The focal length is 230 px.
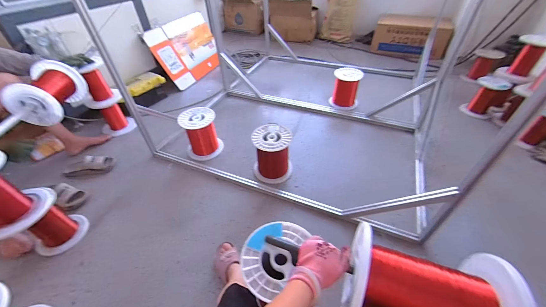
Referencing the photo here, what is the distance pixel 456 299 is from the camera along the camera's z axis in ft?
1.277

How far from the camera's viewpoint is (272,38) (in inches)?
91.51

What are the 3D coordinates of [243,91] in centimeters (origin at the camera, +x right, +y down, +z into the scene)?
(-23.6, -49.0, 184.7)

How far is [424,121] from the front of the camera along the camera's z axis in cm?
129.7

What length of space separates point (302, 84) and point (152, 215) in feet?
4.777

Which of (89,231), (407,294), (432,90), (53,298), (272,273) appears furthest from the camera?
(432,90)

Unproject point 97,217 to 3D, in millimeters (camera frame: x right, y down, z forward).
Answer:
(-818, 297, 1081)

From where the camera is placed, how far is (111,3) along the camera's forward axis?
4.931ft

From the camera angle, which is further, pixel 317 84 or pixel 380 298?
pixel 317 84

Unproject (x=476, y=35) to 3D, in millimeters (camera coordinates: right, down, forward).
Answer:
(1709, -988, 1949)

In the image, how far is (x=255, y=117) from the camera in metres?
1.650

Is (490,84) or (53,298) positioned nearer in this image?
(53,298)

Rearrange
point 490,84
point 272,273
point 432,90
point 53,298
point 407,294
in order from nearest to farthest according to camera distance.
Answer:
point 407,294, point 272,273, point 53,298, point 432,90, point 490,84

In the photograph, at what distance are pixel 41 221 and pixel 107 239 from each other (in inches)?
9.35

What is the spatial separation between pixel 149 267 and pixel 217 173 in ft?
1.690

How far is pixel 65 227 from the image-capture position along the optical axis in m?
0.961

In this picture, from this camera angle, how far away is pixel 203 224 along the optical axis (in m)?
1.055

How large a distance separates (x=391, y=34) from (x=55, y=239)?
2.876 m

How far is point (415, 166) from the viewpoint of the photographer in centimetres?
120.7

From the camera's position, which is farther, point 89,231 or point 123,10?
point 123,10

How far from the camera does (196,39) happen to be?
212.1 centimetres

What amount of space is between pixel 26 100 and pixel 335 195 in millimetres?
1405

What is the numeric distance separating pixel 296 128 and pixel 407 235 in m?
0.855
